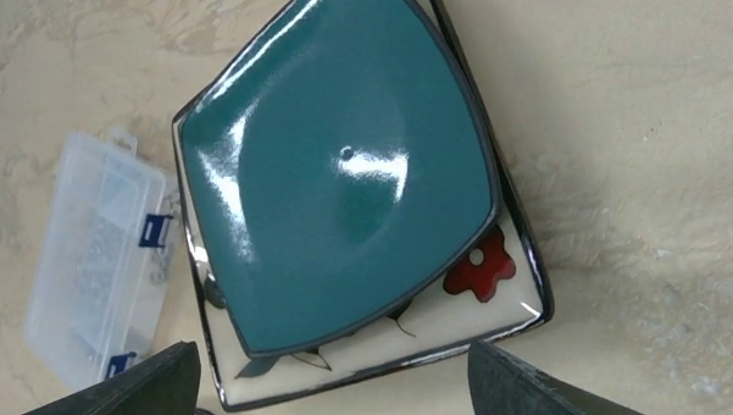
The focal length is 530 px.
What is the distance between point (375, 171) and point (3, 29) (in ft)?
2.03

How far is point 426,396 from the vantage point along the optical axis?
0.985ft

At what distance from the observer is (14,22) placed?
616 mm

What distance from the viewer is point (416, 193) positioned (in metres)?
0.25

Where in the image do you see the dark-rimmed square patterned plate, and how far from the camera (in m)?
(477, 278), 0.247 m

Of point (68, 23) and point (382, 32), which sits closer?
point (382, 32)

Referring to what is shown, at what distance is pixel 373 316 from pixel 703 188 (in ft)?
0.52

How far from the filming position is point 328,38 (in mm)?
290

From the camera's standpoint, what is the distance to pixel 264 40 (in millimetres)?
313

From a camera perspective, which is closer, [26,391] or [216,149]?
[216,149]

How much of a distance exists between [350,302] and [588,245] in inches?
4.69

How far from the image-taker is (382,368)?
0.854ft

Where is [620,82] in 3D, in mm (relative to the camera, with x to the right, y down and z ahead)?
(120, -59, 259)

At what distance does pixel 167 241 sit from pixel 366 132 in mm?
210

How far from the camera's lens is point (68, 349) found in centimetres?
42.8

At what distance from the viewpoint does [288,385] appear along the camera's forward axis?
0.29 metres

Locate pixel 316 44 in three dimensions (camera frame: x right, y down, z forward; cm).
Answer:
(-2.8, -9.0, 29.5)

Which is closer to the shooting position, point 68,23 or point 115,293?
point 115,293
